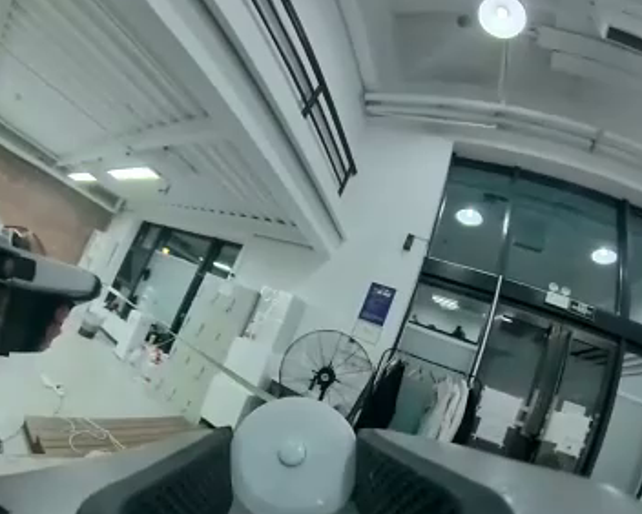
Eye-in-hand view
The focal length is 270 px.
Input: If I'm looking through this camera, how far away is the spot at pixel (498, 217)? Tell me briefly.
Output: Looks like 12ft.
Input: How much farther from the viewer is the spot at pixel (442, 206) than the spot at pixel (221, 318)? Tell me briefly.
Output: It's 2ft deeper.
Input: From where the camera is, is the spot at pixel (104, 79) the more distant one compared to the spot at pixel (467, 338)?
Output: No.
